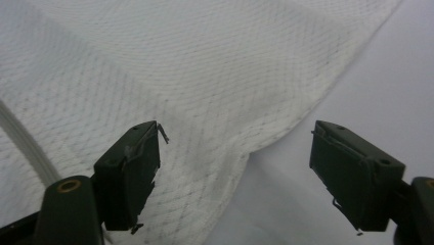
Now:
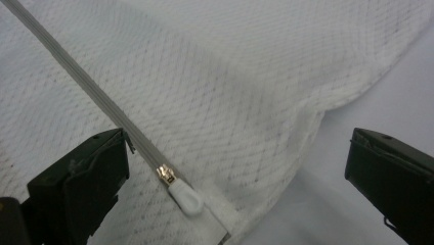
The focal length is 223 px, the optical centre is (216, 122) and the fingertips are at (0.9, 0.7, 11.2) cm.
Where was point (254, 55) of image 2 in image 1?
[188, 86]
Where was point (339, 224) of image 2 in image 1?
out of view
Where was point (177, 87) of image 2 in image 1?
[105, 120]
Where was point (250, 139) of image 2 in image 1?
[177, 180]
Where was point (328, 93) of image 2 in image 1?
[257, 130]
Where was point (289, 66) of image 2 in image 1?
[220, 102]
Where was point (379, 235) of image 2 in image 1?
out of view
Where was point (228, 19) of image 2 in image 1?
[170, 43]
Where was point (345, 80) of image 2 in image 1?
[276, 115]
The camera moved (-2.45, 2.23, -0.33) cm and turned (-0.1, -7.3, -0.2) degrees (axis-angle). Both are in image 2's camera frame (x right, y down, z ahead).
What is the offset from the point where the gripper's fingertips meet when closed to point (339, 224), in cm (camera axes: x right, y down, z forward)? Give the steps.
Same point in image 1: out of view, so can't triangulate
Estimated depth ≈ 12.2 cm
Right of the camera = (x - centre x) × depth / focal length = (339 - 216) × 12.2 / 223 = 6.7 cm
Down from the camera = (y - centre y) × depth / focal length = (224 - 122) × 12.2 / 223 = 5.6 cm
From the fingertips = (right, down, depth) - fingertips = (6.7, 5.6, 12.2) - (0.9, 0.7, 11.2) = (5.8, 4.9, 1.0) cm
Between the fingers? no
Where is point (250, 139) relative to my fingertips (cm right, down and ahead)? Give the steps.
Same point in image 1: (177, 180)
Lens distortion: small
Corrected for the turn = (177, 180) rotated by (0.1, 7.3, 0.2) degrees = (206, 179)
Parallax in x = 206 - 250 = -44 px
Pixels from centre = 206 - 216 = -10 px
Depth = (focal length × move right - pixels from centre × move ahead) / parallax = (223 × (-2.45) - (-10) × (-0.33)) / (-44) = (-546.35 - 3.3) / (-44) = -549.65 / (-44) = 12.5 cm
Right of the camera = (x - centre x) × depth / focal length = (250 - 216) × 12.5 / 223 = 1.9 cm
Down from the camera = (y - centre y) × depth / focal length = (139 - 122) × 12.5 / 223 = 1.0 cm
From the fingertips = (right, down, depth) - fingertips = (1.9, 1.0, 12.5) - (0.9, 0.7, 11.2) = (1.0, 0.3, 1.3) cm
Between the fingers? maybe
